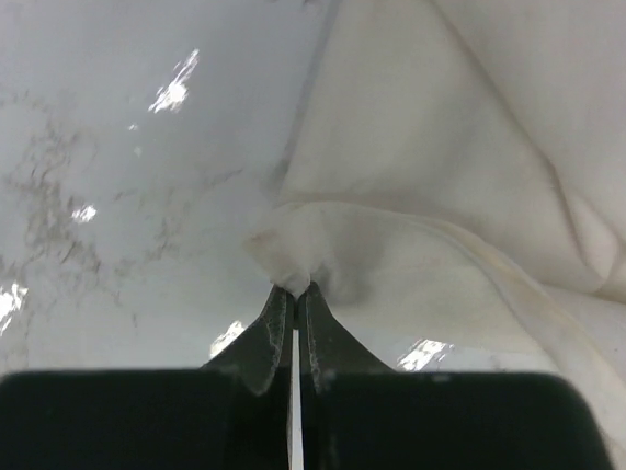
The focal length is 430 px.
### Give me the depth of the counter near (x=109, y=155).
about 13.5 centimetres

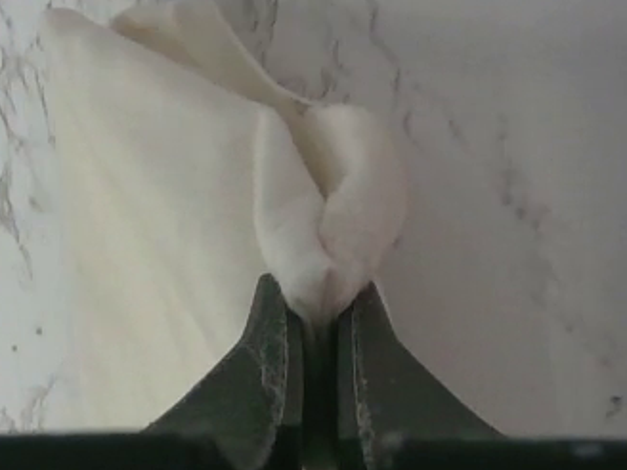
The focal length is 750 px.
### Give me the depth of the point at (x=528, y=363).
about 24.1 centimetres

